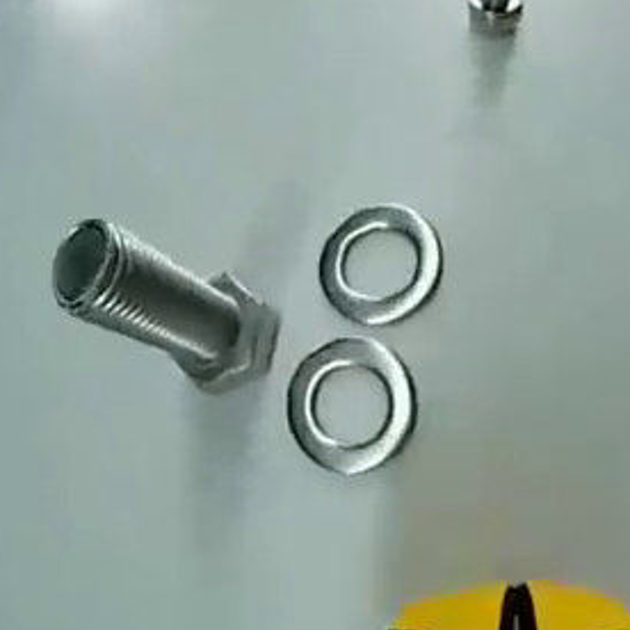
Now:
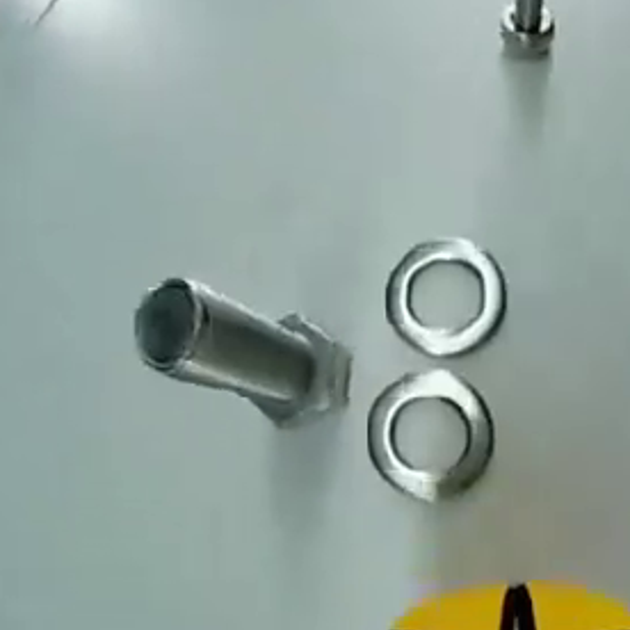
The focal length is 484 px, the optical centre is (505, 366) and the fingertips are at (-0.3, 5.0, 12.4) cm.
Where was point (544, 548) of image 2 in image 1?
[471, 530]
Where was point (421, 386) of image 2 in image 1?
[347, 353]
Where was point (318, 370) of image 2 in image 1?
[242, 331]
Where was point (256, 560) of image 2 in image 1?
[173, 527]
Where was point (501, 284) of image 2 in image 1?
[439, 254]
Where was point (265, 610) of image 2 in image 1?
[181, 580]
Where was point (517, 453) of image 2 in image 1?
[442, 428]
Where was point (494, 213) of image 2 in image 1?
[440, 185]
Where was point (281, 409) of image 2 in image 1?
[202, 369]
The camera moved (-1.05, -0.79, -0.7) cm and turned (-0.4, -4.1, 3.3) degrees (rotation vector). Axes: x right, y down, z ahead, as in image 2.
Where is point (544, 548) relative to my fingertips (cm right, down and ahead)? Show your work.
Match in image 1: (471, 530)
Lens distortion: too large to triangulate
Estimated depth ~ 13.6 cm
Right of the camera ~ 1.1 cm
Down from the camera ~ 5.4 cm
From the fingertips = (right, down, depth) - fingertips = (1.1, 5.4, 13.6) - (-0.3, 5.0, 12.4) = (1.4, 0.4, 1.2) cm
If I closed now, would that point be between the fingertips? maybe
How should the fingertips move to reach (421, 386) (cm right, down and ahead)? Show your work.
Match in image 1: (347, 353)
Lens distortion: too large to triangulate
Estimated depth ~ 14.2 cm
Right of the camera = (x - centre x) * depth / focal length = (421 - 505) * 14.2 / 484 = -2.5 cm
Down from the camera = (y - centre y) * depth / focal length = (386 - 366) * 14.2 / 484 = 0.6 cm
From the fingertips = (right, down, depth) - fingertips = (-2.5, 0.6, 14.2) - (-0.3, 5.0, 12.4) = (-2.2, -4.4, 1.8) cm
If I closed now, would that point be between the fingertips? no
